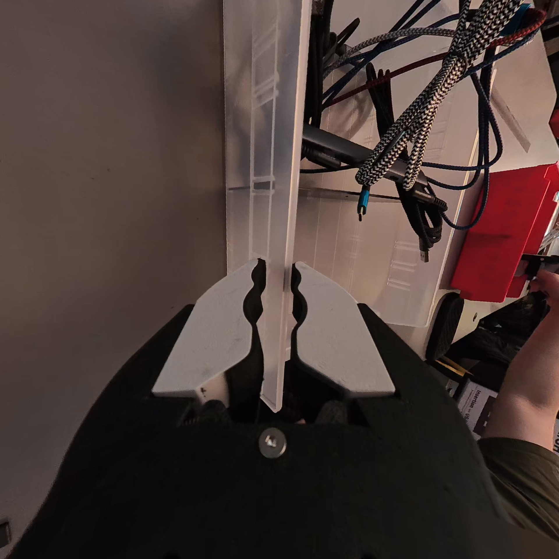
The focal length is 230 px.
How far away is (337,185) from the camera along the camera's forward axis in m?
0.257

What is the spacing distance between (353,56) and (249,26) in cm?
12.8

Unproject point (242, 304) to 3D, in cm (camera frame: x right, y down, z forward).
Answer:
(-1.5, 1.0, 9.4)

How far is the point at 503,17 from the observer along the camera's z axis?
5.10 inches

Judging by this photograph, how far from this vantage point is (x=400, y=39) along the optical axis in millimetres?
198

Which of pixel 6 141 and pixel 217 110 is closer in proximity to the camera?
pixel 6 141

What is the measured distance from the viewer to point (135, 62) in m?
0.140

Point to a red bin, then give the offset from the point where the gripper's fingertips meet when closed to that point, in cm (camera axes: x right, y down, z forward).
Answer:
[502, 229], offset (49.2, -10.0, 37.3)

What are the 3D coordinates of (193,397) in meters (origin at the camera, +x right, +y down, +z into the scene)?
(-0.023, 0.032, 0.063)

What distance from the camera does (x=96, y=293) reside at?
0.159 meters

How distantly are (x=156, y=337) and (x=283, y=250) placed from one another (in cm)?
7.6

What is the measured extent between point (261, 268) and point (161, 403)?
75mm

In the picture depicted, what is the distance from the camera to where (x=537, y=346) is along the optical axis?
50.8 cm

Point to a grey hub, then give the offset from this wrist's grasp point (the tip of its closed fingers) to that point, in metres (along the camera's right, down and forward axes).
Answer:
(338,148), offset (0.041, -0.081, 0.017)

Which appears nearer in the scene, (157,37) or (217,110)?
(157,37)

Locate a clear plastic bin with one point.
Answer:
(357,248)

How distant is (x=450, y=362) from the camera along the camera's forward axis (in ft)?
4.720

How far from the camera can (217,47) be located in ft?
0.532

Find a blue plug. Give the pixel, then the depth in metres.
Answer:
(363, 199), 0.172 metres

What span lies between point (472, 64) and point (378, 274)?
20.1 cm
